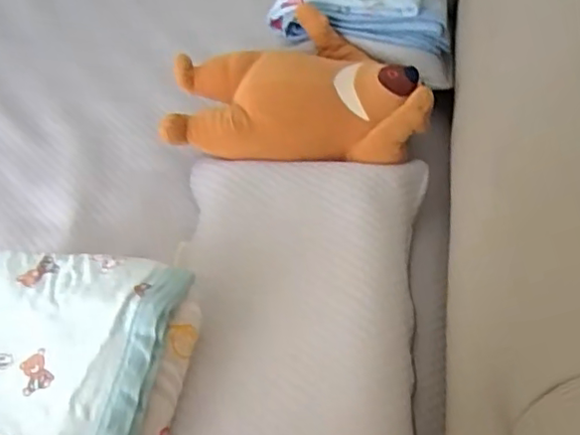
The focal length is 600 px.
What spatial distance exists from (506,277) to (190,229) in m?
0.566

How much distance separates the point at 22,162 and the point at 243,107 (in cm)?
50.7

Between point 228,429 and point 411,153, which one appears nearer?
point 228,429

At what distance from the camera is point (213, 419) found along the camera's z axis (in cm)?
81.8

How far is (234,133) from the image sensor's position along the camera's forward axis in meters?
1.150

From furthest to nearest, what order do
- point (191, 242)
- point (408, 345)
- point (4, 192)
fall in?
point (4, 192), point (191, 242), point (408, 345)

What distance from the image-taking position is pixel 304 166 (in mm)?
1054

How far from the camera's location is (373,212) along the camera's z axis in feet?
3.212

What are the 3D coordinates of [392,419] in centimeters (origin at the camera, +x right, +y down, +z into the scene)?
(14.0, 27.5, 78.9)

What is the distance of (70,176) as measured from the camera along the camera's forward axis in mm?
1269

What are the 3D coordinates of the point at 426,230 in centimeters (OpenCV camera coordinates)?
(23.1, 2.3, 98.7)

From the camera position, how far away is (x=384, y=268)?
0.918 metres

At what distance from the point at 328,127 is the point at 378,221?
22.2 cm

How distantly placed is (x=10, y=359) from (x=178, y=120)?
1.717 ft

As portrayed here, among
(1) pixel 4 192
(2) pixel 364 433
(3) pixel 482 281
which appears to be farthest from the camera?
(1) pixel 4 192

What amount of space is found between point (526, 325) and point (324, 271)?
13.65 inches

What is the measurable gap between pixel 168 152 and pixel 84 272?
366mm

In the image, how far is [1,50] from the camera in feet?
5.127

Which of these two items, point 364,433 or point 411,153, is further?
point 411,153

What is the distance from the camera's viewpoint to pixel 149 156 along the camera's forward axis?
121.1cm

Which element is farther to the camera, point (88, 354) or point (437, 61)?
point (437, 61)

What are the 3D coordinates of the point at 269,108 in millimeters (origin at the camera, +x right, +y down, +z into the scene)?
(-35, -201, 1133)

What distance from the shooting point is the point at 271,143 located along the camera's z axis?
1127mm
